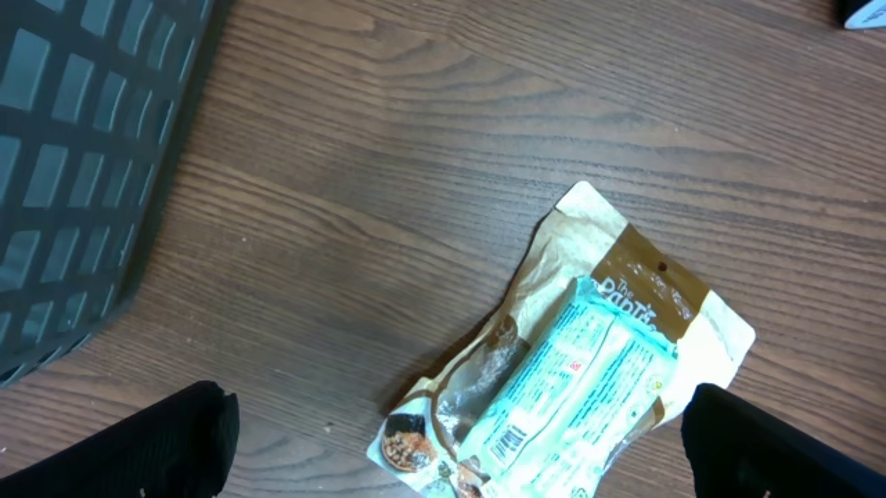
Q1. Please state the horizontal and vertical adjustment that aligns the gripper's axis with the barcode at (x=508, y=443).
(A) left: 3.7 cm, up: 14.0 cm
(B) right: 3.7 cm, down: 14.0 cm
(C) left: 3.7 cm, down: 14.0 cm
(D) right: 3.7 cm, up: 14.0 cm
A1. B

Q2. How much approach distance remains between the fingertips and the barcode at (x=508, y=443)?
(A) 28.8 cm
(B) 17.9 cm
(C) 46.3 cm
(D) 11.1 cm
A2. D

